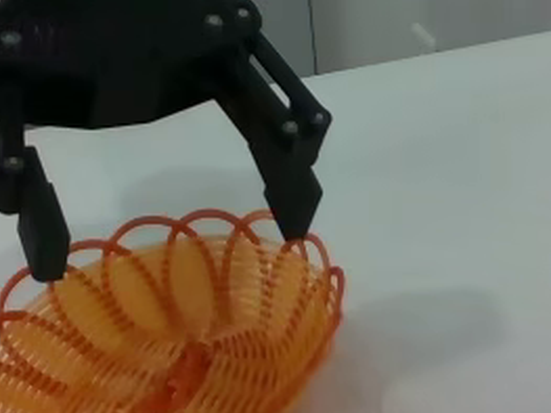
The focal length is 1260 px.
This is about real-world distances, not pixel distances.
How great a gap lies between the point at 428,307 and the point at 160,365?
0.134 meters

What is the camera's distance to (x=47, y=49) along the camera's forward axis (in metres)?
0.402

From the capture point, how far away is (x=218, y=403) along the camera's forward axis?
498 millimetres

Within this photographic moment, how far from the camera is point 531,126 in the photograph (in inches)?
29.60

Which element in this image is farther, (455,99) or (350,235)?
(455,99)

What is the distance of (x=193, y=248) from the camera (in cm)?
55.6

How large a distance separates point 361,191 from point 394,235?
52 mm

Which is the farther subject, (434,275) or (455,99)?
(455,99)

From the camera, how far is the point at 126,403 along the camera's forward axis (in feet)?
1.668

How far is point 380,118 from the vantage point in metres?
0.775

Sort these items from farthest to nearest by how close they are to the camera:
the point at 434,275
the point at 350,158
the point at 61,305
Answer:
the point at 350,158
the point at 434,275
the point at 61,305

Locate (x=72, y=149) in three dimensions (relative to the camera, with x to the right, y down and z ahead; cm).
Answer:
(-12.2, -3.4, 76.3)

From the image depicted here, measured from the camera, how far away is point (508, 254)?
0.625 metres

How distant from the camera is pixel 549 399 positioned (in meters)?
0.523

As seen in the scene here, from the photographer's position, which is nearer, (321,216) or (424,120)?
(321,216)

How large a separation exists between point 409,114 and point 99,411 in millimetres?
342

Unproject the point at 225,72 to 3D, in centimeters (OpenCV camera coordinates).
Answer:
(-1.7, -4.6, 43.2)

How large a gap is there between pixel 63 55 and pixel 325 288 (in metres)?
0.174

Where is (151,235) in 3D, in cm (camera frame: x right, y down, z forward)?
(-6.5, 1.5, 66.5)

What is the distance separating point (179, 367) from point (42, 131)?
312 mm

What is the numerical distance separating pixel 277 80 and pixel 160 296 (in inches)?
5.92

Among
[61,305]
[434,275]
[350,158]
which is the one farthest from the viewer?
[350,158]

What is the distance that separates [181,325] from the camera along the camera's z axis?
54.5 centimetres
